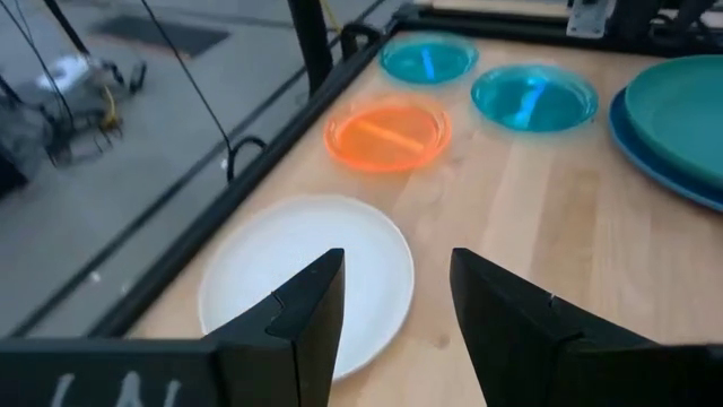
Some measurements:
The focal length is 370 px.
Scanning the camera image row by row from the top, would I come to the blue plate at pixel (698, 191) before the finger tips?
Yes.
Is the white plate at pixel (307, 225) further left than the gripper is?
yes
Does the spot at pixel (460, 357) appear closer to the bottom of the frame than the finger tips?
Yes.
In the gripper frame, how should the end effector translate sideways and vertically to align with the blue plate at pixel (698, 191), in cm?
Move 30.5 centimeters right and 4.8 centimeters down.
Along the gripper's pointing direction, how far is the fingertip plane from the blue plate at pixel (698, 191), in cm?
About 23.2 centimeters, forward only.
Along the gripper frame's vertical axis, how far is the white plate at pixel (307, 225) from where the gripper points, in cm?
It's 9.3 centimeters down in the gripper's frame.
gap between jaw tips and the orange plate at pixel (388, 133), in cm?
Something like 38.0 centimeters.
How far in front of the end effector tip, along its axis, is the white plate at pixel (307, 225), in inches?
That'd be 10.0 inches.
